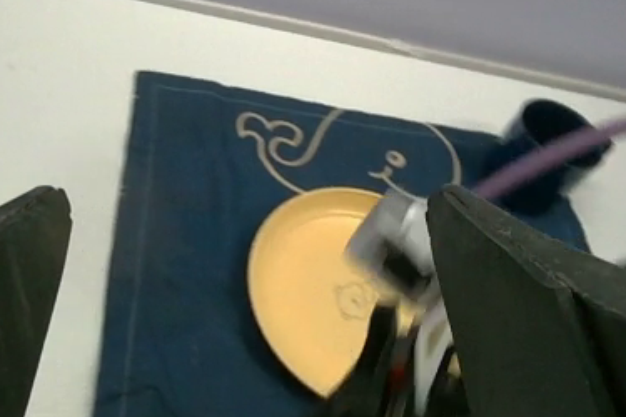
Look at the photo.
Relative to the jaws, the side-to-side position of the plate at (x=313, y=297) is 3.6 cm right.
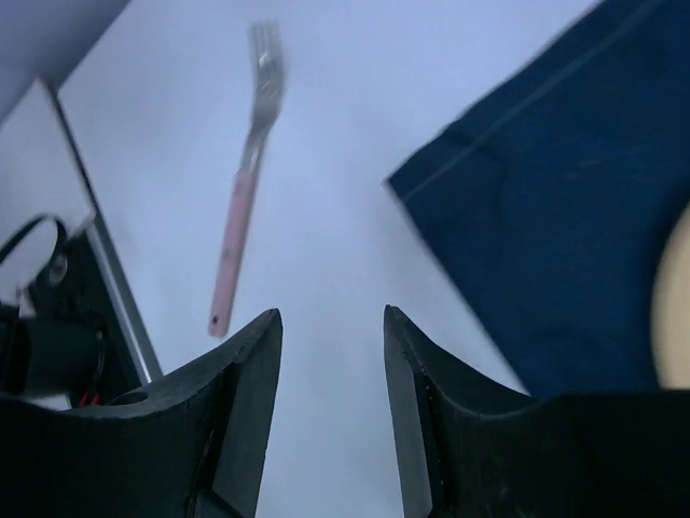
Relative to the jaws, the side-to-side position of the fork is 5.4 cm left.
